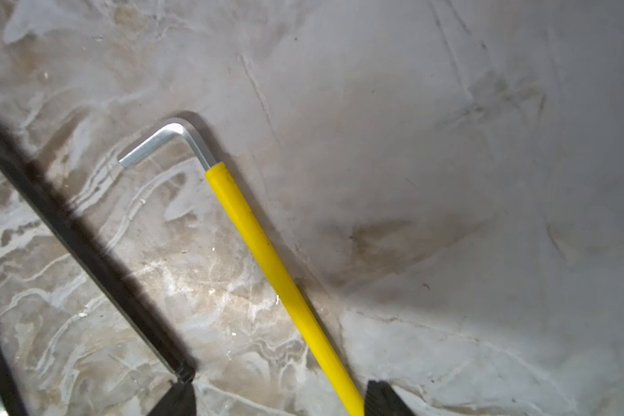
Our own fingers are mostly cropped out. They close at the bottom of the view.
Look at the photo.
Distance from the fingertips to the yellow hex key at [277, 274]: 4.9 cm.
